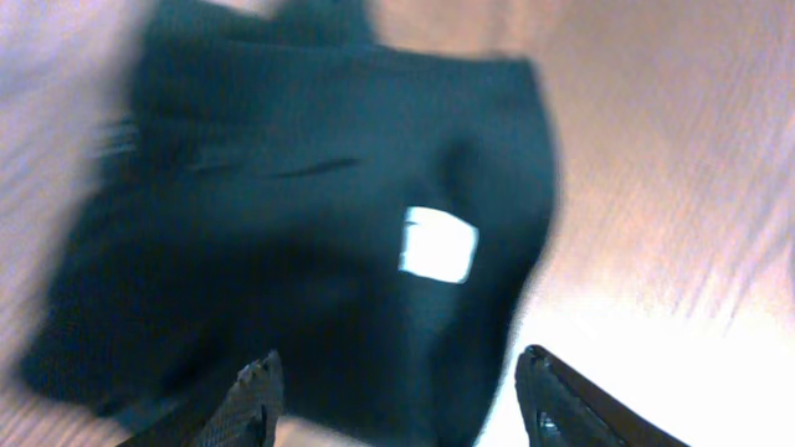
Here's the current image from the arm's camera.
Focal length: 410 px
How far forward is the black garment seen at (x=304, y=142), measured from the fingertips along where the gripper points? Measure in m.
0.152 m

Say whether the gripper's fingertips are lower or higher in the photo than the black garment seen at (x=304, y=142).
lower

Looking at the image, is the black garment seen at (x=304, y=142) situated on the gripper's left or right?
left

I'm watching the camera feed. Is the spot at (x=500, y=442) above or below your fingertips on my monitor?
below

